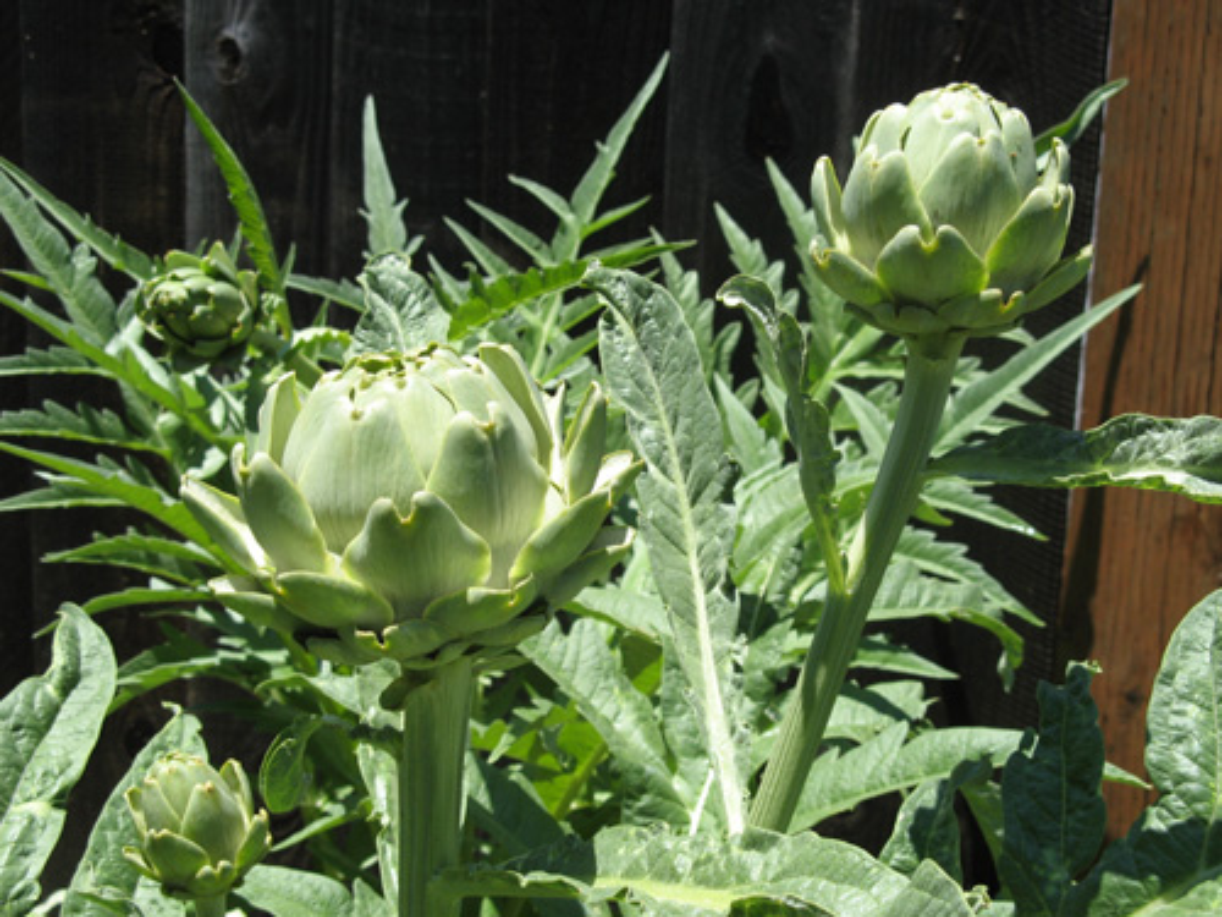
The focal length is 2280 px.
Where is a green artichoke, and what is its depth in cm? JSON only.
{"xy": [419, 507], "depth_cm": 55.6}
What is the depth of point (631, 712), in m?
0.769
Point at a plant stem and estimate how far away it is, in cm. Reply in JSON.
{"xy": [859, 583], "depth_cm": 67.4}
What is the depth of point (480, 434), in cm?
56.3
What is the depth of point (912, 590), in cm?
91.7
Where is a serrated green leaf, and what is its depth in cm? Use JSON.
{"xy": [680, 495], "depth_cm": 70.3}
